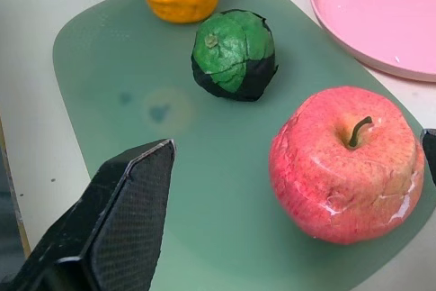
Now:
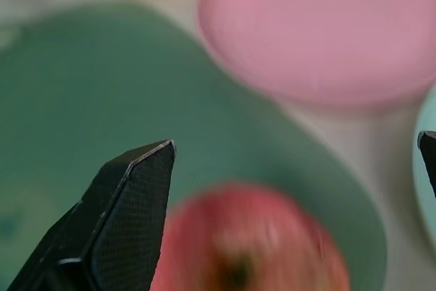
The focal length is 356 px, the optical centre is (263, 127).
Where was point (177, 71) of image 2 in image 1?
[289, 30]
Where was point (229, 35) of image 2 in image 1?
[333, 11]
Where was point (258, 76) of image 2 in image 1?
[354, 43]
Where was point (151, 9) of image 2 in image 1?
out of view
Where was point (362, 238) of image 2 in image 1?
hidden
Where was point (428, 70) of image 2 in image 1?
out of view
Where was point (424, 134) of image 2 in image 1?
on the gripper
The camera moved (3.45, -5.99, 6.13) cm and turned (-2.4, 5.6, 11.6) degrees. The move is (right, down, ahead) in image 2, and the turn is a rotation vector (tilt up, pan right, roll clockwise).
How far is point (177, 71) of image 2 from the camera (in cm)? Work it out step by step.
Same point in image 1: (289, 30)
Lens distortion: small
Corrected for the turn = (289, 30) rotated by (2.4, -5.6, -11.6) degrees = (233, 14)
Shift in y = 14 - 71 = -57 px
Pixels from centre = 14 - 127 = -113 px
Depth = (focal length × move down - pixels from centre × move ahead) / shift = (356 × (-5.99) - (-113) × 6.13) / (-57) = (-2132.44 - (-692.69)) / (-57) = -1439.75 / (-57) = 25.3 cm
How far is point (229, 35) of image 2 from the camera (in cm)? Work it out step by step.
Same point in image 1: (333, 11)
Lens distortion: small
Corrected for the turn = (333, 11) rotated by (2.4, -5.6, -11.6) degrees = (272, -13)
Shift in y = -13 - 35 = -48 px
Pixels from centre = -13 - 127 = -140 px
Depth = (focal length × move down - pixels from centre × move ahead) / shift = (356 × (-5.99) - (-140) × 6.13) / (-48) = (-2132.44 - (-858.2)) / (-48) = -1274.24 / (-48) = 26.5 cm
